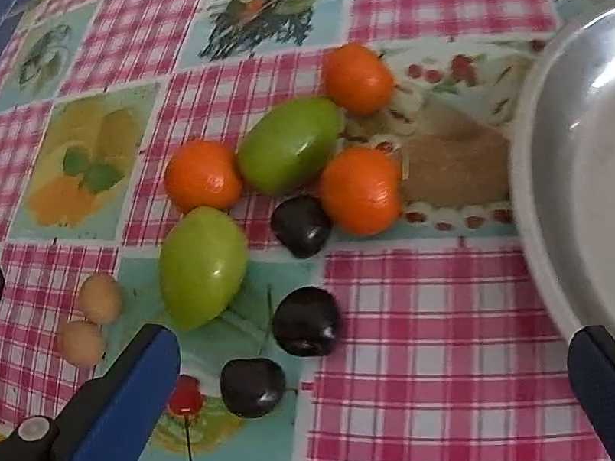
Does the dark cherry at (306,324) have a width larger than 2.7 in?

no

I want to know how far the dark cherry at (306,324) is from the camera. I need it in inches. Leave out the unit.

6.9

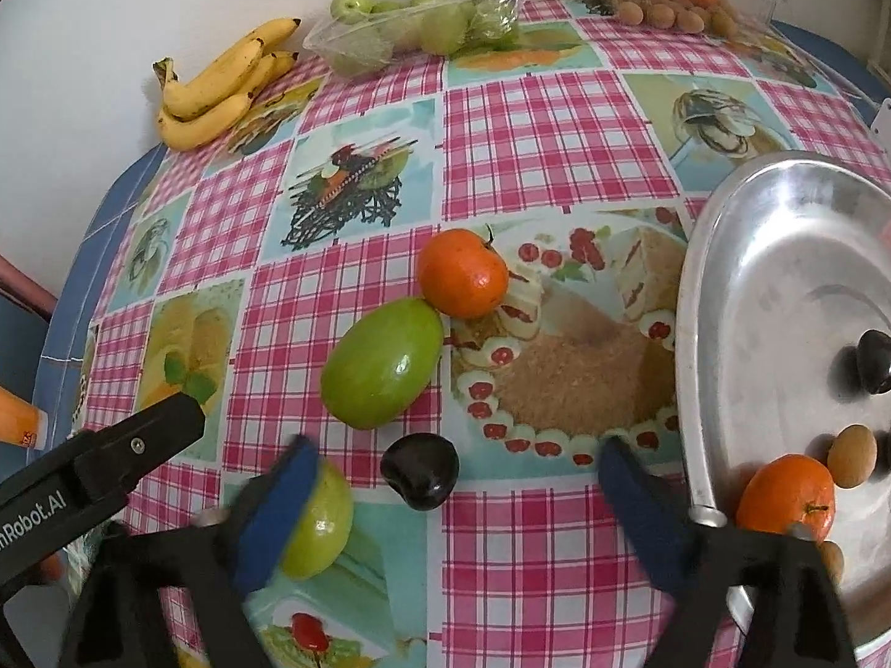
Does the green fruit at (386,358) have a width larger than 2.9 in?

no

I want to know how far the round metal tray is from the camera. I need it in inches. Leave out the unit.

4.6

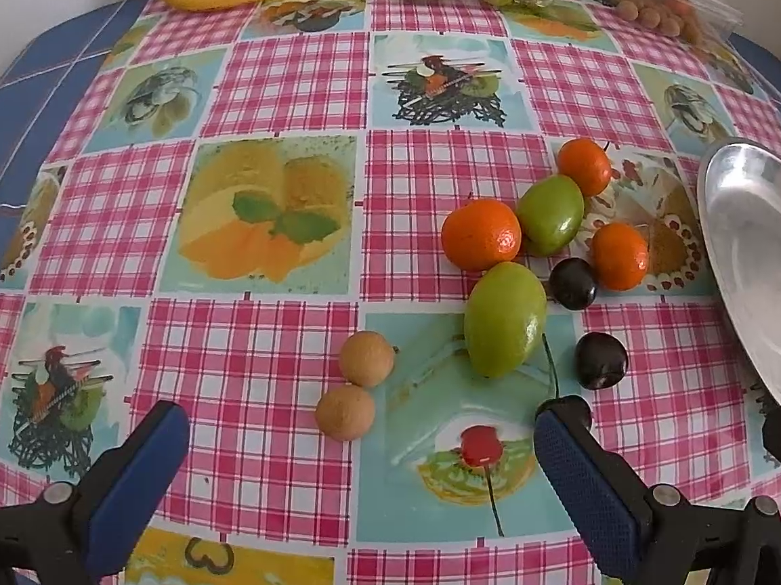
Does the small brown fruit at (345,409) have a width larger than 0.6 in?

yes

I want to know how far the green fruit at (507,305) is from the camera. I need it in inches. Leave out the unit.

6.9

